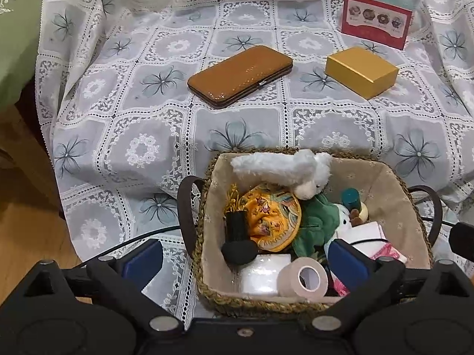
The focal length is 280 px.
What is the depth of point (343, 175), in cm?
33.4
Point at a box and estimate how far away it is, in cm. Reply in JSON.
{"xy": [374, 16], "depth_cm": 42.6}
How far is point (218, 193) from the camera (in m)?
0.296
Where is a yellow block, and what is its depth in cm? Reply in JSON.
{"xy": [365, 73], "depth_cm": 34.1}
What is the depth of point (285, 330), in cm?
5.8
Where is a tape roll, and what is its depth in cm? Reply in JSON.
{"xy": [304, 278], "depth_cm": 27.1}
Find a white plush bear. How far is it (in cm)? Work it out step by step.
Position in the image: (304, 171)
Edges: (231, 160), (328, 179)
Span in the image = √((328 − 231)² + (179 − 160)²) = 99 px
True span ≈ 10.6 cm
Depth = focal length × true span ÷ span in the image = 280 × 10.6 ÷ 99 = 30.0 cm
